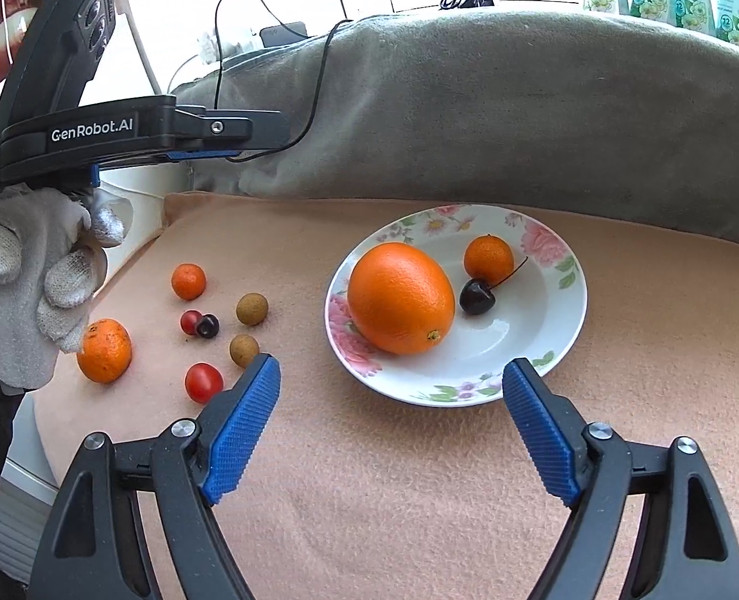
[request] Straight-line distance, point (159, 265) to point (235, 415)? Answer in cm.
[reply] 43.3 cm.
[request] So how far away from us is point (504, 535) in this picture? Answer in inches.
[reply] 5.2 in.
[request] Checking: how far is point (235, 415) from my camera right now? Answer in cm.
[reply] 8.4 cm.
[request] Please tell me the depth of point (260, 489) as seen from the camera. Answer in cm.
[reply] 18.4 cm.
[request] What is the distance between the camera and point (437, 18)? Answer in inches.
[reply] 7.5 in.
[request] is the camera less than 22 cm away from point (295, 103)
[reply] No.
